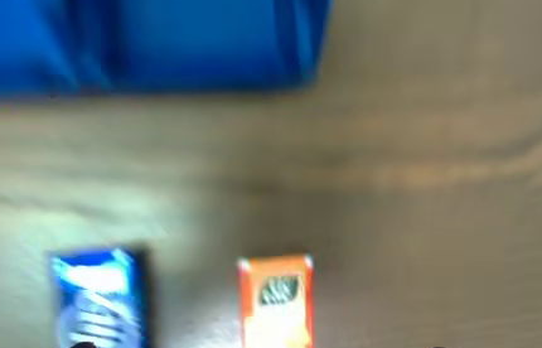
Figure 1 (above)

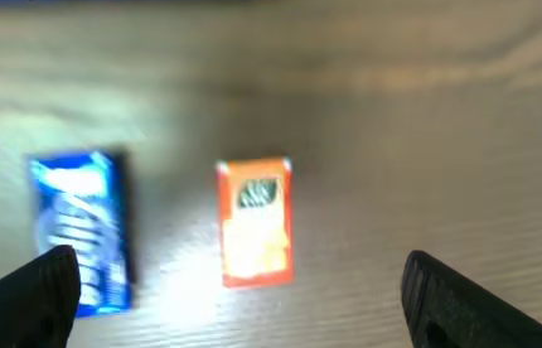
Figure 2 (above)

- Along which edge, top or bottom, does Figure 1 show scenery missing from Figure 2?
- top
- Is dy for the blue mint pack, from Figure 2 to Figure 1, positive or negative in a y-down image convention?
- positive
